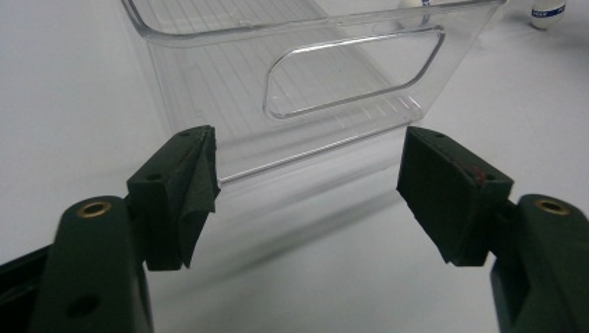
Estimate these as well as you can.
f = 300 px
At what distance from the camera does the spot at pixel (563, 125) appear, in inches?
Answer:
In this image, the depth of the spot at pixel (563, 125) is roughly 8.5 in.
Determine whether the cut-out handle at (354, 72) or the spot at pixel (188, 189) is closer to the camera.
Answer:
Weighing the cut-out handle at (354, 72) against the spot at pixel (188, 189) for camera distance, the nearer is the spot at pixel (188, 189).
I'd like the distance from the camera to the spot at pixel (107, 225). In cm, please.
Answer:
Along the camera's viewing axis, the spot at pixel (107, 225) is 6.4 cm out.
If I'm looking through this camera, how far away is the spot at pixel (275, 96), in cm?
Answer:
The depth of the spot at pixel (275, 96) is 18.5 cm.
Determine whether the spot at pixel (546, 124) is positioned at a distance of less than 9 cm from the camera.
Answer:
No.
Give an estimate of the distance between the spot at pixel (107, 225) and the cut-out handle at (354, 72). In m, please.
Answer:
The 3D distance between the spot at pixel (107, 225) and the cut-out handle at (354, 72) comes to 0.189 m.
